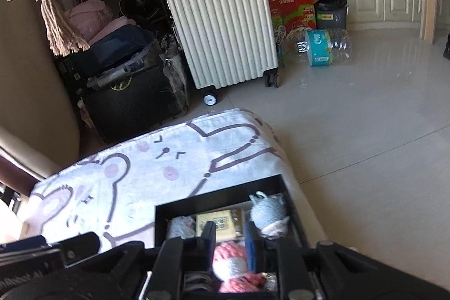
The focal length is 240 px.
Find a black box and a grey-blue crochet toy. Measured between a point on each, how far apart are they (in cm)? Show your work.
Black box: pixel (272, 185), depth ≈ 36.7 cm
Grey-blue crochet toy: pixel (269, 216), depth ≈ 33.2 cm
Difference in the image plane ≈ 4.2 cm
Depth difference = 36.7 − 33.2 = 3.5 cm
Straight-line distance = √(difference in the image plane² + depth difference²) = √(4.2² + 3.5²) = 5.5 cm
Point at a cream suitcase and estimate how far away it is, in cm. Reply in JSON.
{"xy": [218, 2], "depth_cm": 69.3}
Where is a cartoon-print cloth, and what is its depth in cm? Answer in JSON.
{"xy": [109, 194], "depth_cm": 49.5}
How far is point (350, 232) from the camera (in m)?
0.50
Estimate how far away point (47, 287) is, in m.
0.05
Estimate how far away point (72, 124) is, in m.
0.86
